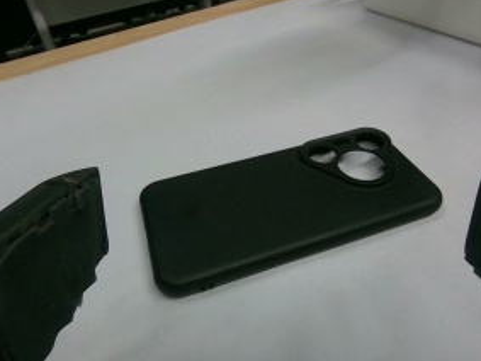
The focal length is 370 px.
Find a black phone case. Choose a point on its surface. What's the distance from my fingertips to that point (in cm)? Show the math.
Where the fingertips would meet: pixel (285, 192), depth: about 11.2 cm
Black phone case: pixel (240, 217), depth: about 19.5 cm
Forward = object depth - fingertip depth = 19.5 - 11.2 = 8.3 cm
Right of the fingertips: about -1.6 cm
Down from the fingertips: about 1.8 cm
Distance = sqrt(forward^2 + right^2 + down^2) = sqrt(8.3^2 + (-1.6)^2 + 1.8^2) = 8.6 cm
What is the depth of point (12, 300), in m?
0.06
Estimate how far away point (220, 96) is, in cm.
31.1
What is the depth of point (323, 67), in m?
0.35
